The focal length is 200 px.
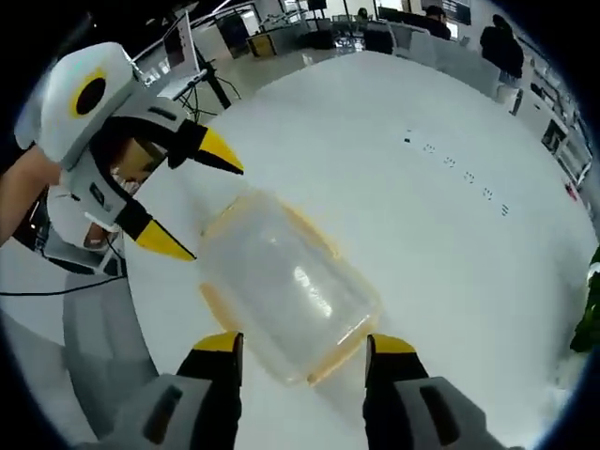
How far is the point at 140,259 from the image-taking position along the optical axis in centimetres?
31.4

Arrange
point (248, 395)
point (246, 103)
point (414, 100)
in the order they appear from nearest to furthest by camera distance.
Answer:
point (248, 395)
point (414, 100)
point (246, 103)

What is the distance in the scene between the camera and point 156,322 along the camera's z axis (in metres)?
0.240

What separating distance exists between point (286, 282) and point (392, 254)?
0.425 ft

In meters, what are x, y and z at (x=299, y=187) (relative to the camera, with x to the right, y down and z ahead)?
(-0.001, -0.055, 0.289)

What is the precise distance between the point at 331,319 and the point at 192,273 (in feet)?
0.705

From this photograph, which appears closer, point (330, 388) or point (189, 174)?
point (330, 388)

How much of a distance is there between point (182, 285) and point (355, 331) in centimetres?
25.6

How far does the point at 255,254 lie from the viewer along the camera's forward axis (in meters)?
0.255

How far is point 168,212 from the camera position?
0.348m

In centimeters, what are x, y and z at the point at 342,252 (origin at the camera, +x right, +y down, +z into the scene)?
(5.0, 3.2, 22.9)

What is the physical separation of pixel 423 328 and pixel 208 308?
0.889 ft

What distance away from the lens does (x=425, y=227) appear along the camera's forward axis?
21.7 centimetres

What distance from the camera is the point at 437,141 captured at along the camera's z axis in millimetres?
277

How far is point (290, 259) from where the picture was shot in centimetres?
24.0

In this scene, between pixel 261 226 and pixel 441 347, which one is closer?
pixel 441 347

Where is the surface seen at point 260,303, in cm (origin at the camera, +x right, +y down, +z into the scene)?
(-4.8, 9.5, 22.2)

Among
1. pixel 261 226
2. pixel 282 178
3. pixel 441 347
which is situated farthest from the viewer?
pixel 282 178

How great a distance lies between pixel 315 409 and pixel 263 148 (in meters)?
0.414

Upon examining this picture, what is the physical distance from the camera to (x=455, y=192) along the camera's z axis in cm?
22.7

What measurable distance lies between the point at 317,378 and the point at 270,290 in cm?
11.9

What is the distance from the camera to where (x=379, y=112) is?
13.39 inches

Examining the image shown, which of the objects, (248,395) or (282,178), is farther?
(282,178)
